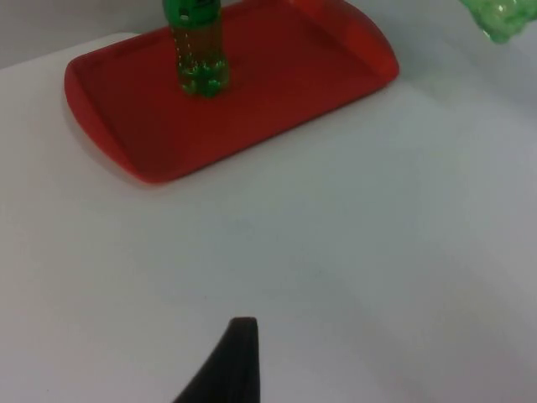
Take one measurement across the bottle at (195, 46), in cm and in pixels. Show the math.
Real size ≈ 5.0 cm
Opposite edges: (176, 49), (221, 43)
Size in pixels = sqrt((221 - 176)^2 + (49 - 43)^2) = 45 px
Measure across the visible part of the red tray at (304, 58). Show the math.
Real size ≈ 37.8 cm
Opposite edges: (86, 133), (375, 26)
Size in pixels = sqrt((375 - 86)^2 + (133 - 26)^2) = 308 px
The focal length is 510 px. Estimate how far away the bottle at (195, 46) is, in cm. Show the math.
Depth = focal length * real size / size in pixels = 510 * 5.0 / 45 = 56.7 cm
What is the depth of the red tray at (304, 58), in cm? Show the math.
Depth = focal length * real size / size in pixels = 510 * 37.8 / 308 = 62.6 cm
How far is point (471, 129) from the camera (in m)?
0.576
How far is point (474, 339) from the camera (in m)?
0.416
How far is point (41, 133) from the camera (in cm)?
58.1
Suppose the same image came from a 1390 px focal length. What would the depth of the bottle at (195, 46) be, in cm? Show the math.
Depth = focal length * real size / size in pixels = 1390 * 5.0 / 45 = 154.4 cm
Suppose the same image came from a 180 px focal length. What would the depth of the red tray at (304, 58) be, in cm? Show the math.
Depth = focal length * real size / size in pixels = 180 * 37.8 / 308 = 22.1 cm
